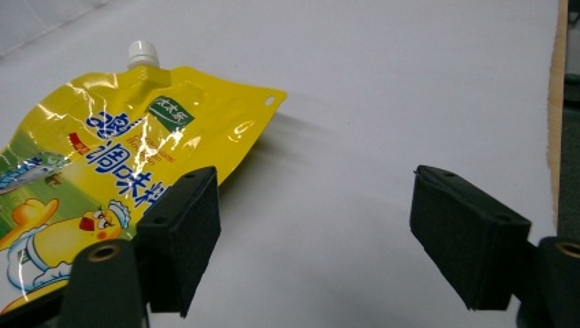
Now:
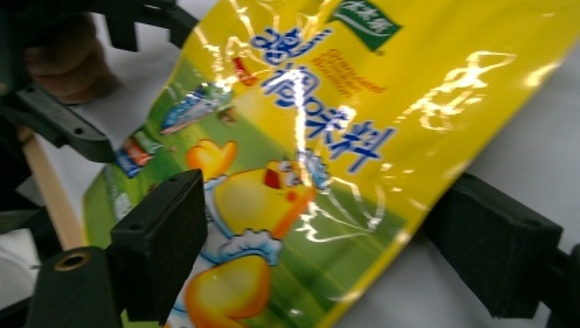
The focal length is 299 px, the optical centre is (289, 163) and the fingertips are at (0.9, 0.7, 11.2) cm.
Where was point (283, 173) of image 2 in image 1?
[97, 219]
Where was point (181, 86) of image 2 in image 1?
[16, 155]
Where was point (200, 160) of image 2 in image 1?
[25, 215]
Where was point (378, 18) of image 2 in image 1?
[179, 111]
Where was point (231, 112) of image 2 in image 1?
[57, 177]
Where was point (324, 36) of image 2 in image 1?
[138, 123]
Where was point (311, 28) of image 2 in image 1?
[133, 114]
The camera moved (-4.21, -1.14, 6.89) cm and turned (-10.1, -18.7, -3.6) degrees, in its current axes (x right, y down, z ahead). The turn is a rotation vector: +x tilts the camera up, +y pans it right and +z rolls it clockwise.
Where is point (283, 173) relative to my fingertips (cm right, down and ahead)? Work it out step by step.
In image 1: (97, 219)
Lens distortion: small
Without the rotation = (97, 219) rotated by (10.1, 18.7, 3.6) degrees = (215, 154)
Shift in x = 215 - 283 = -68 px
Pixels from centre = 215 - 289 = -74 px
Depth = (focal length · move right - pixels from centre · move ahead) / shift = (299 · (-4.21) - (-74) · 6.89) / (-68) = (-1258.79 - (-509.86)) / (-68) = -748.93 / (-68) = 11.0 cm
Right of the camera = (x - centre x) · depth / focal length = (283 - 289) · 11.0 / 299 = -0.2 cm
Down from the camera = (y - centre y) · depth / focal length = (173 - 163) · 11.0 / 299 = 0.4 cm
Offset = (right, down, depth) - fingertips = (-0.2, 0.4, 11.0) - (0.9, 0.7, 11.2) = (-1.1, -0.3, -0.2) cm
Between the fingers? yes
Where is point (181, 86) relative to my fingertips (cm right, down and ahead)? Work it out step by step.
In image 1: (16, 155)
Lens distortion: small, but there's too little parallax to triangulate reliably
Estimated depth ≈ 15.6 cm
Right of the camera = (x - centre x) · depth / focal length = (181 - 289) · 15.6 / 299 = -5.6 cm
Down from the camera = (y - centre y) · depth / focal length = (86 - 163) · 15.6 / 299 = -4.0 cm
Offset = (right, down, depth) - fingertips = (-5.6, -4.0, 15.6) - (0.9, 0.7, 11.2) = (-6.5, -4.7, 4.4) cm
Between the fingers? no
